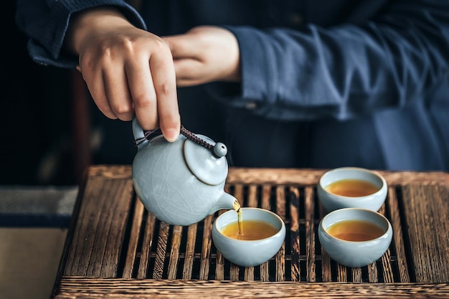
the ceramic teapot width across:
11.9 cm
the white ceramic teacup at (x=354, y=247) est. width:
6.9 cm
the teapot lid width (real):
5.1 cm
